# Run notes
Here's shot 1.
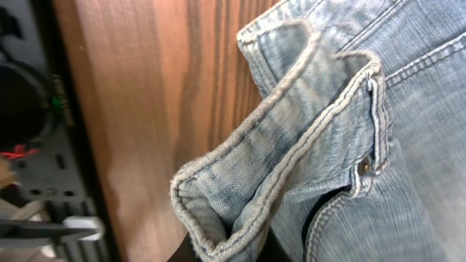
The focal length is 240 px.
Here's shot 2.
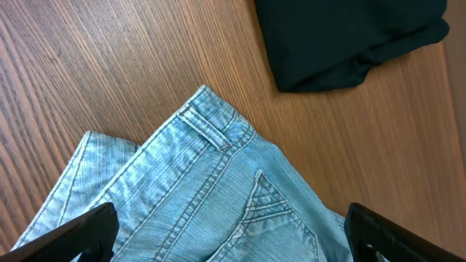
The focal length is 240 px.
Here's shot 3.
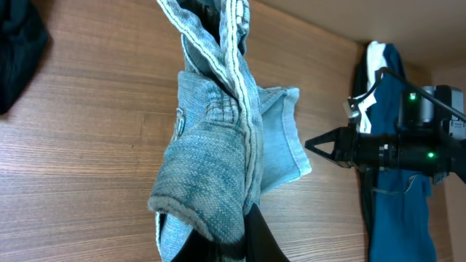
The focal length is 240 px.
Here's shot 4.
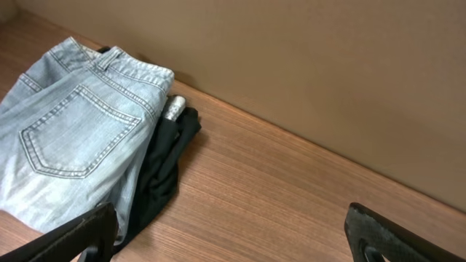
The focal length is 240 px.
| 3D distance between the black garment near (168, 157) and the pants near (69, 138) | 144mm |
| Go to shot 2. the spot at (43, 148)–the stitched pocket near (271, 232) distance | 213mm |
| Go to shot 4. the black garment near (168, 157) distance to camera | 370mm |
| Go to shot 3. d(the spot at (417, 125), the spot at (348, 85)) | 299mm |
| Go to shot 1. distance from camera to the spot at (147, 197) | 252mm |
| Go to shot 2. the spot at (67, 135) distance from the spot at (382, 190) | 383mm |
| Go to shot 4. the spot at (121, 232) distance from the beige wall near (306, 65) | 328mm |
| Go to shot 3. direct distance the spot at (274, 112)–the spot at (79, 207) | 366mm |
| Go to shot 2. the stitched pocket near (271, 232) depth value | 239mm |
